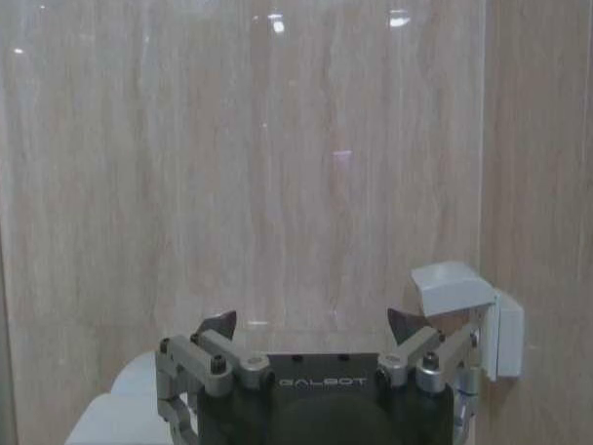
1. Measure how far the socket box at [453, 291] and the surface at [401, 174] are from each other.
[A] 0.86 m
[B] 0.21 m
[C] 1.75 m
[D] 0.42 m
B
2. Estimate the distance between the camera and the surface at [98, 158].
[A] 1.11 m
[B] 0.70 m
B
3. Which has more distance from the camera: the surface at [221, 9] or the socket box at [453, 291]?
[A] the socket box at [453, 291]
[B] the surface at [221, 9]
B
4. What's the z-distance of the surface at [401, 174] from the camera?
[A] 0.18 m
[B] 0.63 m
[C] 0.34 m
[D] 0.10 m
B
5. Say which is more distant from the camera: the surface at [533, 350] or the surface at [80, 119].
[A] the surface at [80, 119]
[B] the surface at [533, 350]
A
